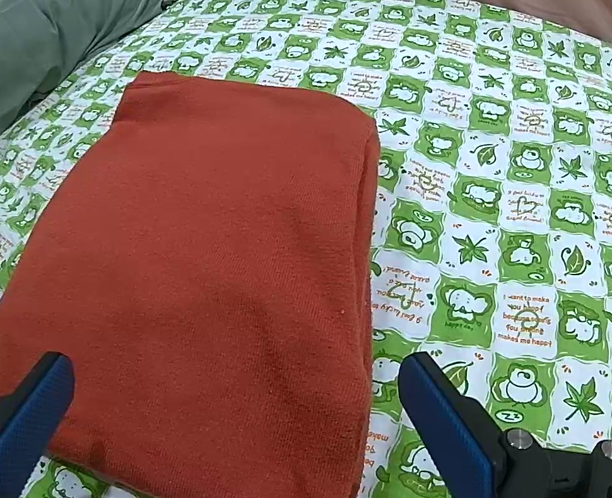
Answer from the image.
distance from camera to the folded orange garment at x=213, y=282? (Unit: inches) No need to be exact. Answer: 8 inches.
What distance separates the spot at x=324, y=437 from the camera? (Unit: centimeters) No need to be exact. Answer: 15 centimeters.
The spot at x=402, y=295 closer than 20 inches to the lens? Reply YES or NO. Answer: YES.
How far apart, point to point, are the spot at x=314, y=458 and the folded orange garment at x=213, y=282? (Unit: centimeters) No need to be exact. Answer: 10 centimeters.
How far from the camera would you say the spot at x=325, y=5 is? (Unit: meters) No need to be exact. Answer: 0.42 meters.
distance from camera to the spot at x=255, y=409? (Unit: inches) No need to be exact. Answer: 6 inches.
